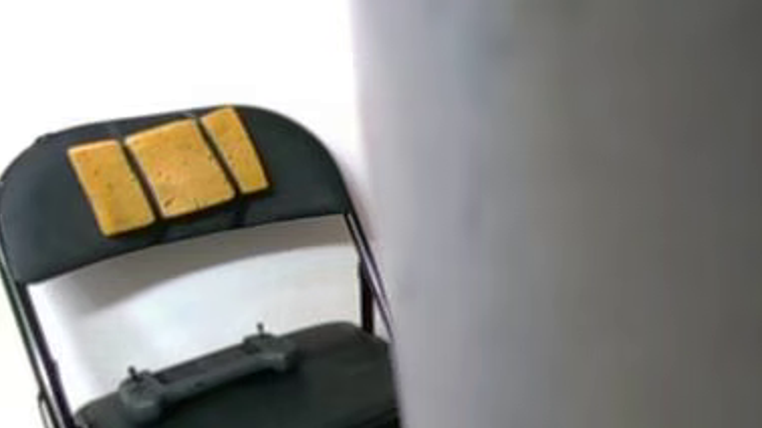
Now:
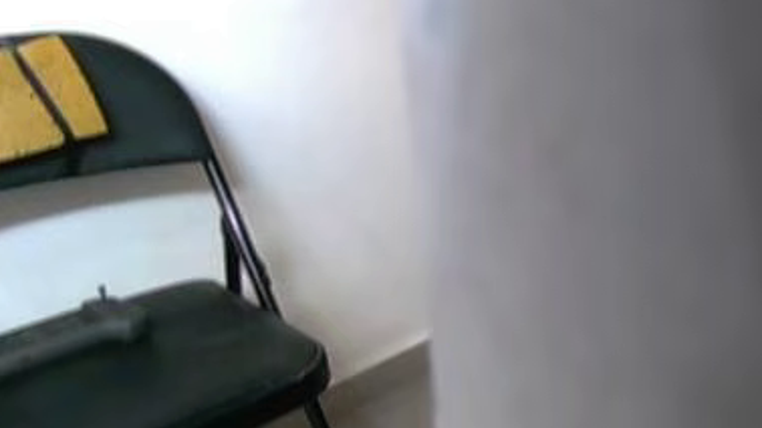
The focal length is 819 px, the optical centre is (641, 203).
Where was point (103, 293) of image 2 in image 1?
[262, 330]
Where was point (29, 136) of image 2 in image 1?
[207, 191]
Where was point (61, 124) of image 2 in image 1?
[232, 181]
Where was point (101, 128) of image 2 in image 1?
[263, 184]
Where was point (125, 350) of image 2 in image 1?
[279, 378]
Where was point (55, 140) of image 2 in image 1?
[227, 195]
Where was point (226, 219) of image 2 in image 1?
[363, 265]
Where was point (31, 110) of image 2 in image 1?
[209, 169]
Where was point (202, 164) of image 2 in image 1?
[343, 217]
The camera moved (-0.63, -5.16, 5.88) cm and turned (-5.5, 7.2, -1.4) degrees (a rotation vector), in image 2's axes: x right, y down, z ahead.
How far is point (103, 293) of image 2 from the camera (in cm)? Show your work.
Same point in image 1: (262, 330)
Lens distortion: small
Corrected for the turn = (262, 330) rotated by (5.5, -7.2, 1.4) degrees = (131, 245)
Disparity in y = 245 - 293 = -48 px
Pixels from centre = 245 - 203 = 42 px
Depth = (focal length * move down - pixels from centre * move ahead) / disparity = (819 * (-5.16) - 42 * 5.88) / (-48) = (-4226.04 - 246.96) / (-48) = -4473 / (-48) = 93.2 cm
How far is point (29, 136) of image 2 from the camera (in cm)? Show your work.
Same point in image 1: (207, 191)
Lens distortion: small
Corrected for the turn = (207, 191) rotated by (5.5, -7.2, 1.4) degrees = (63, 95)
Disparity in y = 95 - 136 = -41 px
Pixels from centre = 95 - 203 = -108 px
Depth = (focal length * move down - pixels from centre * move ahead) / disparity = (819 * (-5.16) - (-108) * 5.88) / (-41) = (-4226.04 - (-635.04)) / (-41) = -3591 / (-41) = 87.6 cm
